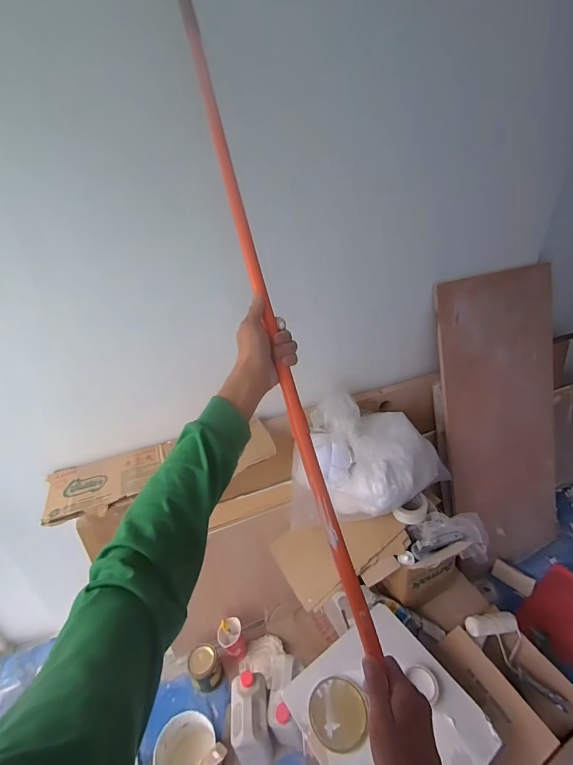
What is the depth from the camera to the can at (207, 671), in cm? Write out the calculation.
Edge pixels: (205, 643), (205, 693)
Real span across the view ≈ 17.5 cm
Span in pixels = 693 - 643 = 50 px
Focal length ≈ 370 px
Distance = focal length × real span / span in pixels = 370 × 17.5 / 50 = 129.5 cm
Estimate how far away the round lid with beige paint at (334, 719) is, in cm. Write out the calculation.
Edge pixels: (339, 676), (339, 754)
Real span across the view ≈ 20.7 cm
Span in pixels = 754 - 676 = 78 px
Distance = focal length × real span / span in pixels = 370 × 20.7 / 78 = 98.2 cm
